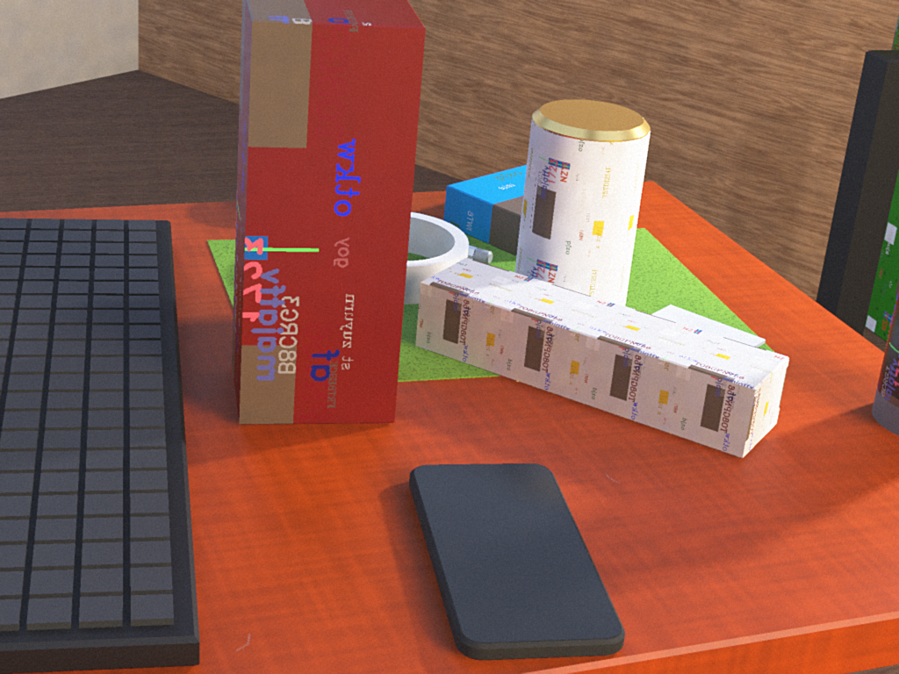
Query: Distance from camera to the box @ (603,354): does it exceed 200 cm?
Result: No
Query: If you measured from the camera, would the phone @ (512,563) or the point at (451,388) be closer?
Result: The phone @ (512,563) sits closer.
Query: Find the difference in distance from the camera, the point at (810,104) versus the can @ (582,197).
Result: 237.9 cm, approximately.
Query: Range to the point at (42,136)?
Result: Maybe 390.3 cm.
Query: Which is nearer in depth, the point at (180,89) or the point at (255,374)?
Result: Should be the point at (255,374).
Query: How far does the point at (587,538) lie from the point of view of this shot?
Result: That's 70.6 cm.
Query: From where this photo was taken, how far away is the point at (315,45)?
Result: I'd say 69.7 cm.
